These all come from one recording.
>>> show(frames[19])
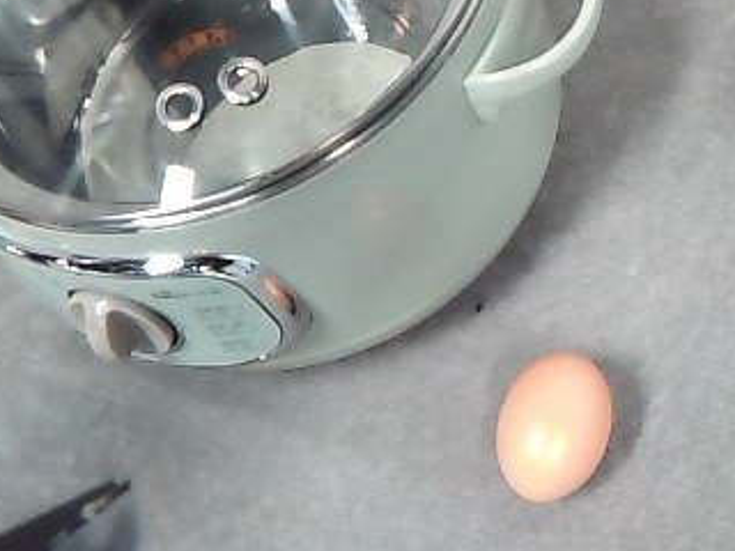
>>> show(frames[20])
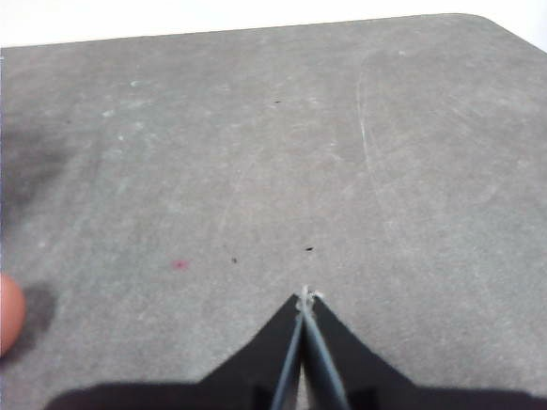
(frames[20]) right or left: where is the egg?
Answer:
left
